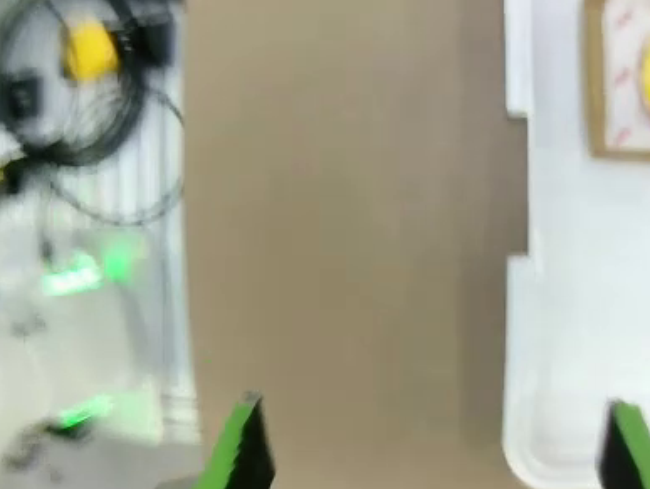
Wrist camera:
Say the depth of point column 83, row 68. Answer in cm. 62.0
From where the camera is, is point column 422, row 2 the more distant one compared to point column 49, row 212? No.
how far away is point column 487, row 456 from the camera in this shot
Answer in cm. 45.1
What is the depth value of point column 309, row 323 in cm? 47.4
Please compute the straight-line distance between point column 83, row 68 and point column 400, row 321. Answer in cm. 44.3
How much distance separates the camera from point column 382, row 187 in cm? 44.9
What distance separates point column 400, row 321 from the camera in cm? 45.7
